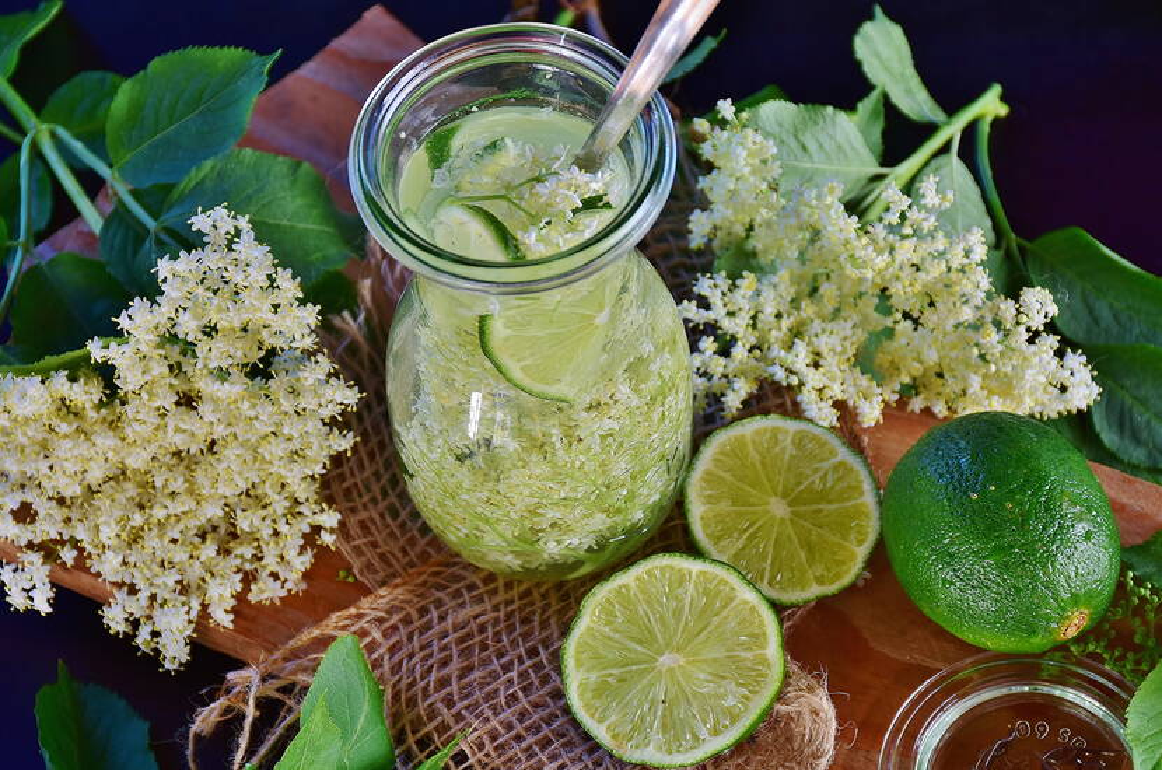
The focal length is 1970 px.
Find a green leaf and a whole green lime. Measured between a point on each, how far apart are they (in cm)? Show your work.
Green leaf: pixel (268, 207), depth ≈ 49.3 cm
Whole green lime: pixel (1000, 532), depth ≈ 44.9 cm
Gap across the image ≈ 19.1 cm
Depth gap = 49.3 − 44.9 = 4.4 cm
Total distance = √(gap across the image² + depth gap²) = √(19.1² + 4.4²) = 19.6 cm
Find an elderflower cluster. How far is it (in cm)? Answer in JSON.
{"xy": [861, 301], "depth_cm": 49.4}
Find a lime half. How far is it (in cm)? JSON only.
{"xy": [784, 507], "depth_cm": 48.2}
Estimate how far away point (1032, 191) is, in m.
0.585
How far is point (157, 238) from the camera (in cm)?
49.6
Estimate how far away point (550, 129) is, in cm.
42.4
